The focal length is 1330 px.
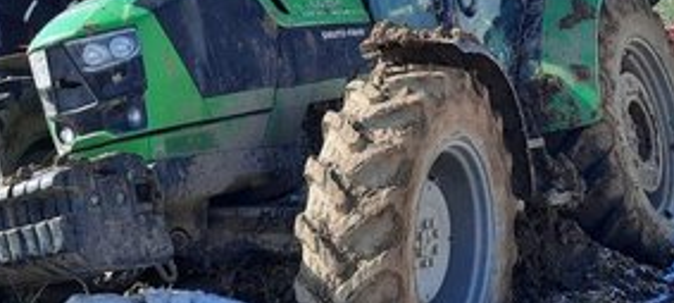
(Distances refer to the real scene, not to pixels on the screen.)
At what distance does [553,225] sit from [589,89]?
633 millimetres

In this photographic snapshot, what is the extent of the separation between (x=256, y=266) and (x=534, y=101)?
1584mm

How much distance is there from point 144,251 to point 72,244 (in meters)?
0.26

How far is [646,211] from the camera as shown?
6.10 metres

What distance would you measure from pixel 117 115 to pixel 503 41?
220cm

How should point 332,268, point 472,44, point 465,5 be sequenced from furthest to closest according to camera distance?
point 465,5 → point 472,44 → point 332,268

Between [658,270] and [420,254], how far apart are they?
6.27ft

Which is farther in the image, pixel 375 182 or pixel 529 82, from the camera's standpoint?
pixel 529 82

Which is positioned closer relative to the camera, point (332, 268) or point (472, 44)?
point (332, 268)

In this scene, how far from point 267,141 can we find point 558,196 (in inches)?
51.6

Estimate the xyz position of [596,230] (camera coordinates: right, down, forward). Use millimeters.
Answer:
(1179, 358, 5958)

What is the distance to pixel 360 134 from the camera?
13.9ft

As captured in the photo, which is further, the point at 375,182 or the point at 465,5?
the point at 465,5

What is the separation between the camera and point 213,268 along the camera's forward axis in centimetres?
501

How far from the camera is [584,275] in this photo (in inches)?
219

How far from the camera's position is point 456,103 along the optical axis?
455 cm

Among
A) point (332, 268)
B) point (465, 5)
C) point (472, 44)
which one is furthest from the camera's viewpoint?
point (465, 5)

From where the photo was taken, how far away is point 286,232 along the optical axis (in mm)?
4735

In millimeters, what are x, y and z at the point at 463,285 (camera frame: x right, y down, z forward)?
(466, 492, 4878)

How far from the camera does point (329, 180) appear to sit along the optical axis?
163 inches

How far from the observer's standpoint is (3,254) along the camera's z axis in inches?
170

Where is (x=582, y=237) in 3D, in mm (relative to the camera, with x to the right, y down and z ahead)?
(1080, 378, 5779)

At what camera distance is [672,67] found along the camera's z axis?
23.5 ft
